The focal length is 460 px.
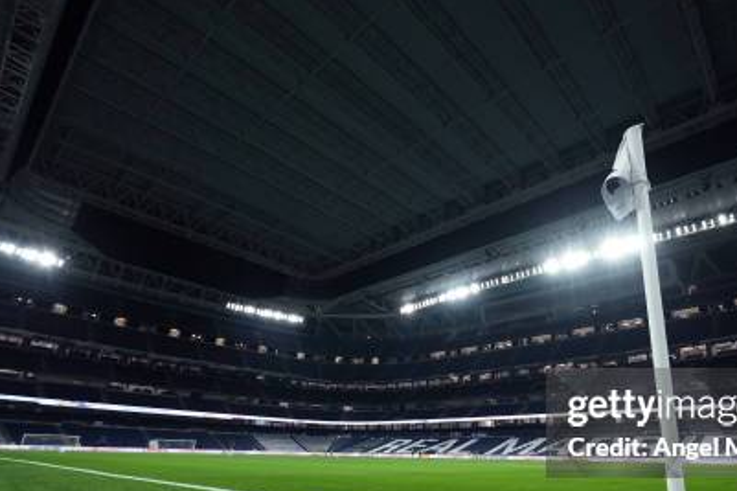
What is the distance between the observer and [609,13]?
16490mm

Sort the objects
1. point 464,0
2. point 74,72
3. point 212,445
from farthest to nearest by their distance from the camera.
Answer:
point 212,445 → point 74,72 → point 464,0

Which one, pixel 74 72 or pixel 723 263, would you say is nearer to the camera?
pixel 74 72

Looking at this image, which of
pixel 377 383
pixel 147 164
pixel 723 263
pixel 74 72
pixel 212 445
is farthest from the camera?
pixel 377 383

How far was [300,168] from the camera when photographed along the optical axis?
26941 millimetres

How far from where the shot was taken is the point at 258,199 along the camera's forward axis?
3051 centimetres

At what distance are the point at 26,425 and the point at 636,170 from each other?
1999 inches

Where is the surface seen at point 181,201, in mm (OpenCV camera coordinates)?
(-11141, -2443, 31296)

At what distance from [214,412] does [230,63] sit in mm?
41405

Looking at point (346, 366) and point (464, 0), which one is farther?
point (346, 366)

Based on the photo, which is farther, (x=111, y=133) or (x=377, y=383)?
(x=377, y=383)

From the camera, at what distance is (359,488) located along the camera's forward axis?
908 centimetres

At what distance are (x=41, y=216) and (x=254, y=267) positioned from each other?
1308cm

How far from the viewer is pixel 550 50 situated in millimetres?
18312

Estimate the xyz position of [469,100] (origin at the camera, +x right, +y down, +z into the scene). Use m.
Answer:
(4.75, -6.45, 21.15)

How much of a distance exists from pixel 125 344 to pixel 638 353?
50.1 meters

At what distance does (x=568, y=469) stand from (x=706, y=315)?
27546 millimetres

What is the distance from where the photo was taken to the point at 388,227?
33.0 m

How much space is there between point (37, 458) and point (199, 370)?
34.0 metres

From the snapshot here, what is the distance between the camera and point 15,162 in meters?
25.8

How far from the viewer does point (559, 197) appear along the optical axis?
24.9m

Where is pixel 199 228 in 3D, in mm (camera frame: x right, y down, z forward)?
(-11170, -846, 34385)

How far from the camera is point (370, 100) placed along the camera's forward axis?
21537 mm
